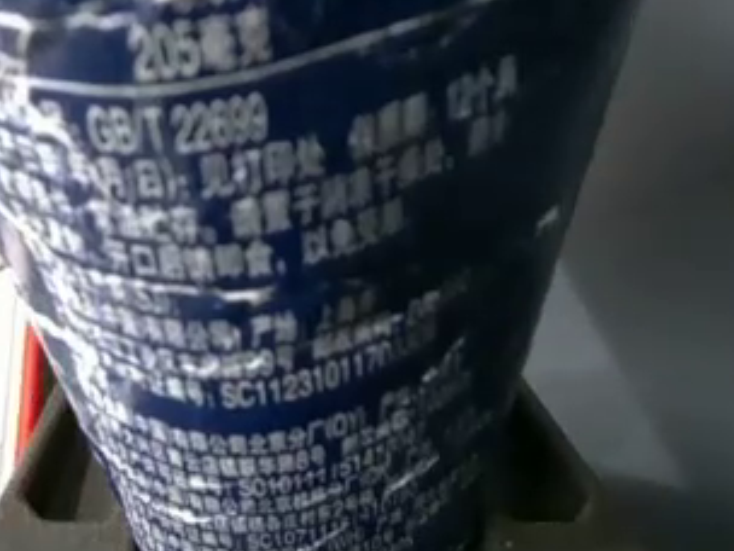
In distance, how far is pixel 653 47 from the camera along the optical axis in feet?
1.10

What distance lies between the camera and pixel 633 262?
25.5 cm

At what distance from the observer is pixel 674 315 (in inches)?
9.47

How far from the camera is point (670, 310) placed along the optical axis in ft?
0.79

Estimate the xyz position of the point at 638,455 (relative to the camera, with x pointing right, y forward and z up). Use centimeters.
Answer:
(6.5, 20.8, -4.5)

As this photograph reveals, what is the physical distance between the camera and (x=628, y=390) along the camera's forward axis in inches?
8.74

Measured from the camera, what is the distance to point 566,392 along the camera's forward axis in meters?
0.22

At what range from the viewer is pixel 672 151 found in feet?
0.96

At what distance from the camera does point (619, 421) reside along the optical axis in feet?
0.71

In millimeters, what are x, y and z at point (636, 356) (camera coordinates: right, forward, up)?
(71, 230, -22)

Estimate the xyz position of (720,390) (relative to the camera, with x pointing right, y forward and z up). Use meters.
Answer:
(0.090, 0.223, -0.030)

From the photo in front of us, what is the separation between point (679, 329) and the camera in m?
0.24
